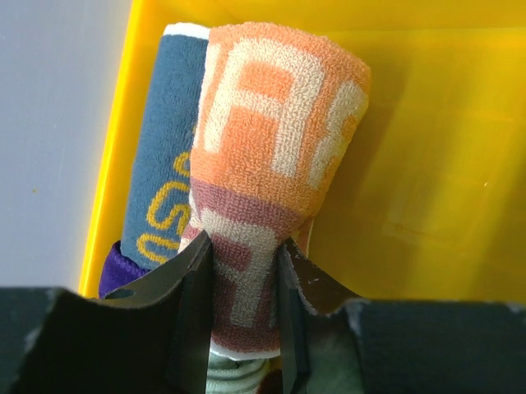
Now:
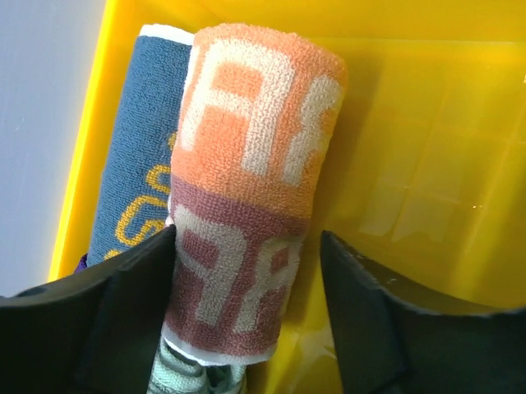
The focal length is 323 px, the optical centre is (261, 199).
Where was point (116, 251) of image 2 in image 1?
[147, 235]
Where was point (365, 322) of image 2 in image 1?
on the gripper
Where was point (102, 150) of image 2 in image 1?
[131, 142]
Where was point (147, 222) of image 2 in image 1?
[175, 206]
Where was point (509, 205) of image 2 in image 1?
[513, 181]
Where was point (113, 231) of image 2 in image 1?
[145, 216]
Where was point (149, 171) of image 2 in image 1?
[176, 159]
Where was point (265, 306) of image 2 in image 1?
moved
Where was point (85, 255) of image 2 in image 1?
[118, 241]
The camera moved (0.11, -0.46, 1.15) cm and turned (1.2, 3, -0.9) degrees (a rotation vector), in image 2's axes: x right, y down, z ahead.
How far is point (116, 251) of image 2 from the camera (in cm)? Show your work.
Match in image 1: (147, 235)
Lens distortion: small
Without the rotation = (147, 235) rotated by (-1.2, -3, 0.9) degrees = (127, 241)
Parallax in x = 127 − 116 = 11 px
Pixels from centre = 127 − 261 = -134 px
Depth = (focal length × move right − pixels from centre × move ahead) / parallax = (323 × 0.11 − (-134) × 1.15) / 11 = (35.53 − (-154.1)) / 11 = 189.63 / 11 = 17.2 cm
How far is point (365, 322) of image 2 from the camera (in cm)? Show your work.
Match in image 1: it moves with the camera, so can't triangulate
Depth by eye ≈ 8.6 cm
